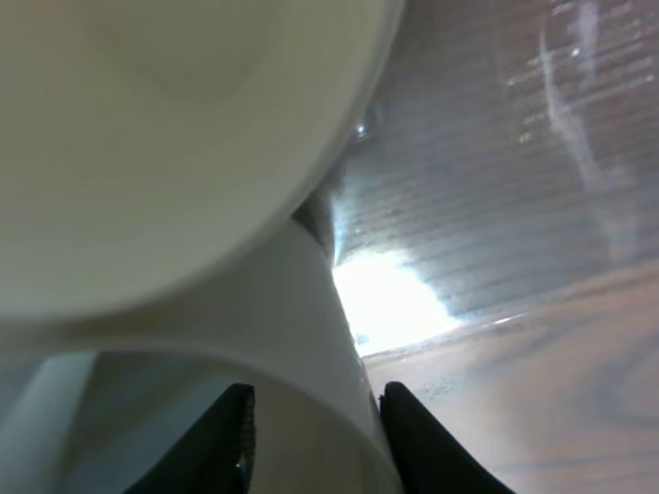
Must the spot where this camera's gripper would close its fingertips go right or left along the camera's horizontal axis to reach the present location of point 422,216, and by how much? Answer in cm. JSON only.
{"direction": "right", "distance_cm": 3.4}

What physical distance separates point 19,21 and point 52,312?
86 mm

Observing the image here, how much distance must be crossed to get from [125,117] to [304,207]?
0.06 m

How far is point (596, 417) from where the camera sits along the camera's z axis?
18.2 cm

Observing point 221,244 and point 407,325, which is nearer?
point 221,244

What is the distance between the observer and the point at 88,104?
0.12 meters

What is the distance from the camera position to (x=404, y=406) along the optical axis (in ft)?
0.26

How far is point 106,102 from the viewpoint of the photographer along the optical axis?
0.12 meters

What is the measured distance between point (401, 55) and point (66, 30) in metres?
0.09

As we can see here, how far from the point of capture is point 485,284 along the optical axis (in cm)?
15.2

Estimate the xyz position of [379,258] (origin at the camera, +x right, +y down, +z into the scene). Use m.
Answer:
(0.016, 0.004, 0.146)

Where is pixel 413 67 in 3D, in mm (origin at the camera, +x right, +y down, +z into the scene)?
(23, -48, 121)

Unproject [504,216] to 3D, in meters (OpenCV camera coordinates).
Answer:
(0.054, -0.010, 0.141)

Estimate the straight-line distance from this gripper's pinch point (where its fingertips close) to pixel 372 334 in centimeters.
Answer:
6.8

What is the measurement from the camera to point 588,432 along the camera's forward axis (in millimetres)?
186

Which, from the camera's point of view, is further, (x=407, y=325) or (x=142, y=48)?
(x=407, y=325)

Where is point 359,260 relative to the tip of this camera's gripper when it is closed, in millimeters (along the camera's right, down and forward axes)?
(15, -30, 51)

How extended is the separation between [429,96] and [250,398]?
91 mm

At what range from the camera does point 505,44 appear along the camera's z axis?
119 millimetres

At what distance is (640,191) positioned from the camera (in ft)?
0.46

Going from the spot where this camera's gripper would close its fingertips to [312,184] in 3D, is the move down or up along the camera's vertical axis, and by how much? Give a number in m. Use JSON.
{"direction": "up", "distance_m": 0.053}

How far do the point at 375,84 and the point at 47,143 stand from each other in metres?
0.10

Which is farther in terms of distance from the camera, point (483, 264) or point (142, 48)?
point (483, 264)

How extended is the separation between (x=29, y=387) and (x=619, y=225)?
0.21m

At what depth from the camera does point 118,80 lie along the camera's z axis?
117mm
